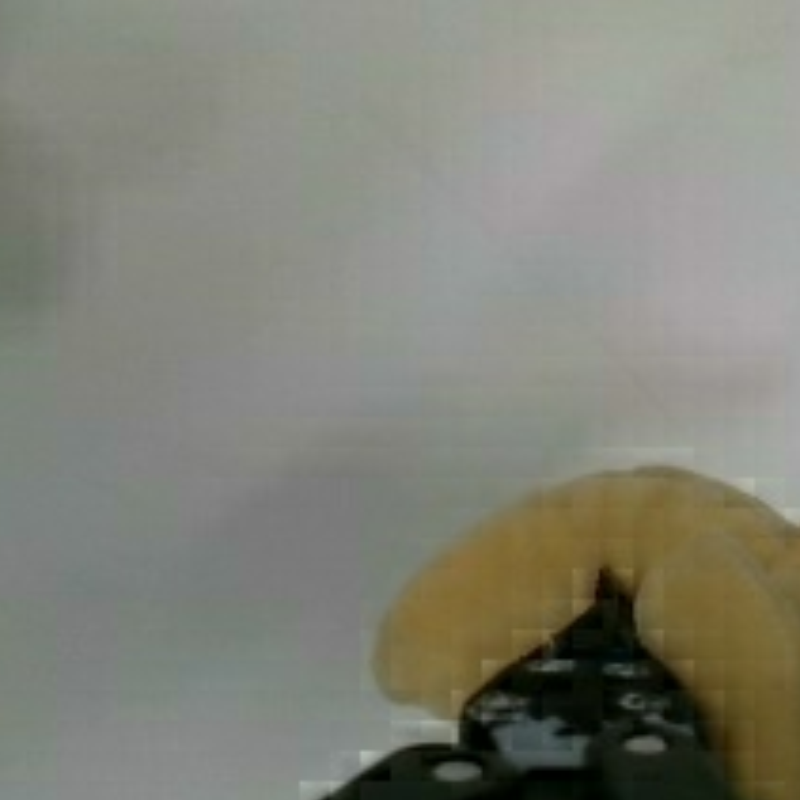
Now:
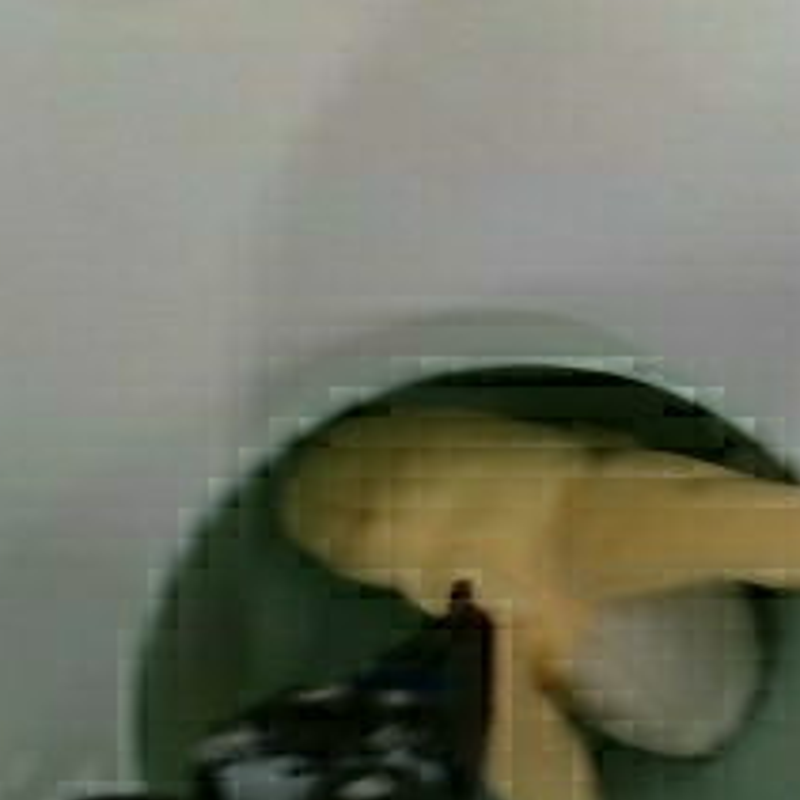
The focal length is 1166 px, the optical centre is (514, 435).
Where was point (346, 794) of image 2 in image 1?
on the gripper
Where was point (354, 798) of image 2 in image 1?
on the gripper
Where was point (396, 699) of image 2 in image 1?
on the gripper
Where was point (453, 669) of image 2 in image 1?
on the gripper
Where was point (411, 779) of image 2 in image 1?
on the gripper
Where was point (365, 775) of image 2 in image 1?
on the gripper
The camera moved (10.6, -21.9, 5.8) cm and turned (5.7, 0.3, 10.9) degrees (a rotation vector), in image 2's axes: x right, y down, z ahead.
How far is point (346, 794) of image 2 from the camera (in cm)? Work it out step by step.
In image 1: it moves with the camera, so can't triangulate
Depth by eye ≈ 10.3 cm
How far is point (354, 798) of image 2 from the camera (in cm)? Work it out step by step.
In image 1: it moves with the camera, so can't triangulate
Depth by eye ≈ 10.2 cm
